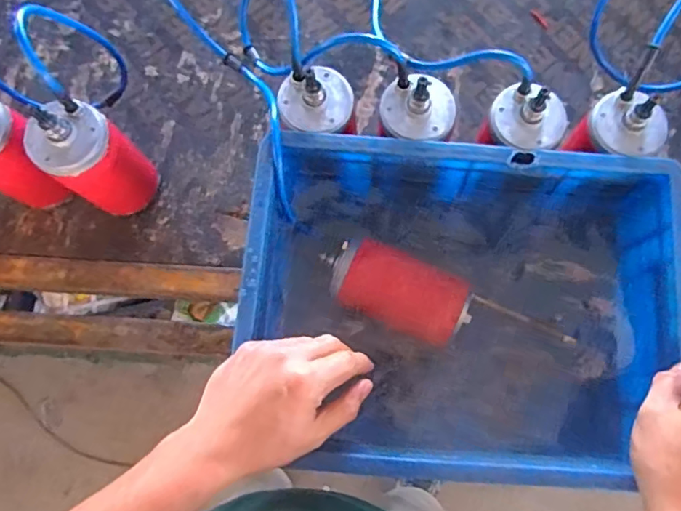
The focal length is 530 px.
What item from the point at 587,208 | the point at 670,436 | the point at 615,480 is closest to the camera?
the point at 670,436

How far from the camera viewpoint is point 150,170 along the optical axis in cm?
61.1

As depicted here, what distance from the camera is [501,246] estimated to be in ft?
1.85

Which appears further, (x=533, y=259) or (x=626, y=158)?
(x=533, y=259)

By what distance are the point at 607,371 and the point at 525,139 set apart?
0.26m

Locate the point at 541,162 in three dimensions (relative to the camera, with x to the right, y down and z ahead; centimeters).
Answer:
(18.9, -8.7, 48.6)

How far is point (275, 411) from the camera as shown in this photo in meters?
0.39

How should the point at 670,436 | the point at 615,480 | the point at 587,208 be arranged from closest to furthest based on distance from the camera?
the point at 670,436
the point at 615,480
the point at 587,208

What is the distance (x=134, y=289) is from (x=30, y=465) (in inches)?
39.05

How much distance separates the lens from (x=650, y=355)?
489 mm

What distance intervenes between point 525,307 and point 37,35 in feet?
2.21

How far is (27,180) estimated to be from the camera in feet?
1.90

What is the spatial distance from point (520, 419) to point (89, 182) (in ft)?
1.67

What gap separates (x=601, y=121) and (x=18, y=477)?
1469 millimetres

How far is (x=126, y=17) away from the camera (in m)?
0.70

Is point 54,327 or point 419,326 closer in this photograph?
point 419,326

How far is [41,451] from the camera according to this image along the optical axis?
4.452 ft

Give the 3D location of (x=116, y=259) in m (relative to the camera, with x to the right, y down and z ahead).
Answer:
(-0.250, 0.005, 0.627)

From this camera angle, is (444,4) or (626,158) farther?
(444,4)

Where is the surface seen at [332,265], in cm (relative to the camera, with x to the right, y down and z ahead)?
(-0.7, 1.1, 55.5)

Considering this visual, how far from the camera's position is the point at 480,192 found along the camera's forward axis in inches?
21.40

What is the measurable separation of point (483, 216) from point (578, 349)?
179 mm

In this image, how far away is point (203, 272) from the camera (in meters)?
0.62
